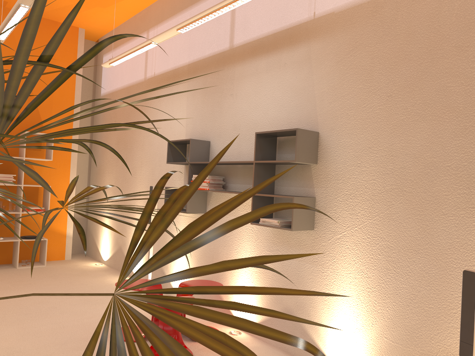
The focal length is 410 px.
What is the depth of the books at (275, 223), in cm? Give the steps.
Endpoints: (259, 221), (291, 223)
Actual size ≈ 26.2 cm
Size in pixels = √((291 - 259)² + (223 - 221)²) = 32 px
Distance = focal length · actual size / size in pixels = 410 · 26.2 / 32 = 335.7 cm
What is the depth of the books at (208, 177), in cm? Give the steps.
Endpoints: (192, 177), (224, 177)
Actual size ≈ 32.8 cm
Size in pixels = 224 - 192 = 32 px
Distance = focal length · actual size / size in pixels = 410 · 32.8 / 32 = 420.2 cm
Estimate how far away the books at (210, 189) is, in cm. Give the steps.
Endpoints: (198, 188), (223, 189)
Actual size ≈ 25.2 cm
Size in pixels = √((223 - 198)² + (189 - 188)²) = 25 px
Distance = focal length · actual size / size in pixels = 410 · 25.2 / 25 = 413.3 cm
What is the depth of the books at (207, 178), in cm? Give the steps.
Endpoints: (192, 177), (224, 177)
Actual size ≈ 32.7 cm
Size in pixels = 224 - 192 = 32 px
Distance = focal length · actual size / size in pixels = 410 · 32.7 / 32 = 419.0 cm
